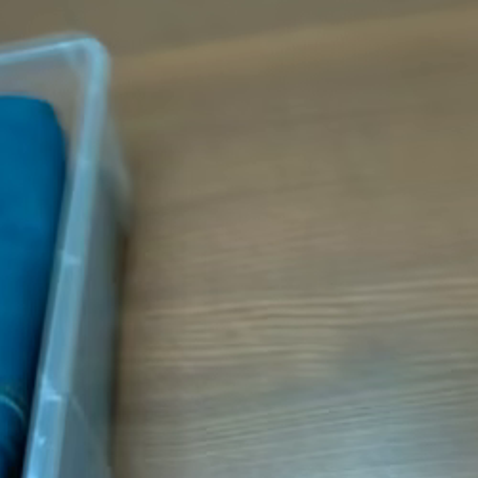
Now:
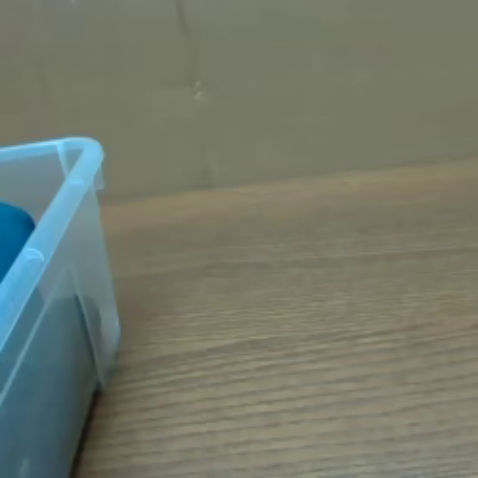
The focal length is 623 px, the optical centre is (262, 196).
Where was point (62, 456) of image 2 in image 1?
[113, 285]
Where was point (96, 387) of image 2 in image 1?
[123, 232]
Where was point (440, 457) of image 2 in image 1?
[369, 273]
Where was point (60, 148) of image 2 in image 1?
[68, 50]
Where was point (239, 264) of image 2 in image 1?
[220, 123]
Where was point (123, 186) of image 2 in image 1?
[108, 45]
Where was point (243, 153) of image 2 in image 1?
[214, 13]
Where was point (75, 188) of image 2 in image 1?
[96, 96]
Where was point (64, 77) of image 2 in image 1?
out of view
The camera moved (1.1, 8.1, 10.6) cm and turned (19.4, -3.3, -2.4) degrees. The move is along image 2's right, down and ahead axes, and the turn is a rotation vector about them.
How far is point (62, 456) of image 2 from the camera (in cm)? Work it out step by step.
Same point in image 1: (113, 285)
Lens distortion: small
Without the rotation = (113, 285) rotated by (-19.4, 3.3, 2.4) degrees = (127, 511)
Parallax in x = 127 - 62 = 65 px
Pixels from centre = 127 - 262 = -135 px
Depth = (focal length · move right - pixels from centre · move ahead) / parallax = (623 · 1.1 - (-135) · 10.6) / 65 = (685.3 - (-1431)) / 65 = 2116.3 / 65 = 32.6 cm
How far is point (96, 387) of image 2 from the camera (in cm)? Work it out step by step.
Same point in image 1: (123, 232)
Lens distortion: small
Without the rotation = (123, 232) rotated by (-19.4, 3.3, 2.4) degrees = (145, 449)
Parallax in y = 449 - 387 = 62 px
Pixels from centre = 449 - 196 = 253 px
Depth = (focal length · move down - pixels from centre · move ahead) / parallax = (623 · 8.1 - 253 · 10.6) / 62 = (5046.3 - 2681.8) / 62 = 2364.5 / 62 = 38.1 cm
